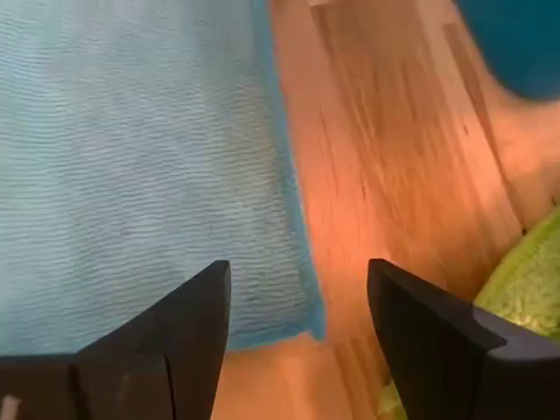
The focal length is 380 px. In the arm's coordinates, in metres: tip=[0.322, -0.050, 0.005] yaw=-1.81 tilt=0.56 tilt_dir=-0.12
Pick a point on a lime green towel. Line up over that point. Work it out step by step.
Lime green towel: pixel (559, 285)
Where the gripper would land: (303, 275)
Error right in the image ~ 0.068 m
Error up in the image ~ -0.003 m
Image right, in the arm's axes = (cos(yaw), sin(yaw)) = (cos(-1.81), sin(-1.81)) = (-0.237, -0.972)
Image up, in the arm's axes = (-sin(yaw), cos(yaw)) = (0.972, -0.237)
Move = error right * image right + error up * image up = 0.068 * (-0.237, -0.972) + (-0.003) * (0.972, -0.237) = (-0.019, -0.065) m
Target = tip + move = (0.322, -0.050) + (-0.019, -0.065) = (0.303, -0.115) m
Distance to move = sqrt((-0.019)**2 + (-0.065)**2) = 0.068 m
Lined up to begin with (within 0.02 m)? 0.068 >= 0.02, so no
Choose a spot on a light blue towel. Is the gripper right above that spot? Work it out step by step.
Light blue towel: pixel (90, 169)
Where the gripper would land: (303, 275)
Error right in the image ~ -0.076 m
Error up in the image ~ 0.036 m
Image right, in the arm's axes = (cos(yaw), sin(yaw)) = (cos(-1.81), sin(-1.81)) = (-0.237, -0.972)
Image up, in the arm's axes = (-sin(yaw), cos(yaw)) = (0.972, -0.237)
Move = error right * image right + error up * image up = -0.076 * (-0.237, -0.972) + 0.036 * (0.972, -0.237) = (0.053, 0.065) m
Target = tip + move = (0.322, -0.050) + (0.053, 0.065) = (0.375, 0.015) m
Distance to move = sqrt(0.053**2 + 0.065**2) = 0.084 m
Lined up (within 0.02 m)? 0.084 >= 0.02, so no
